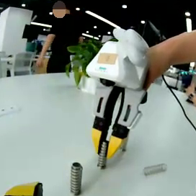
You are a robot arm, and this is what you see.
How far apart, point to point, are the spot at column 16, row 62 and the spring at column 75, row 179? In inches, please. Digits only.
123.2
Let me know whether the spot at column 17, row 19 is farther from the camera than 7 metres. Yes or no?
no
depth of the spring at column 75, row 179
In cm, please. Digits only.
18.5
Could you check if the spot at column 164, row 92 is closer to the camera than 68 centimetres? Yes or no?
no
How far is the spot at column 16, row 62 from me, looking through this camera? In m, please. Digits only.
2.717
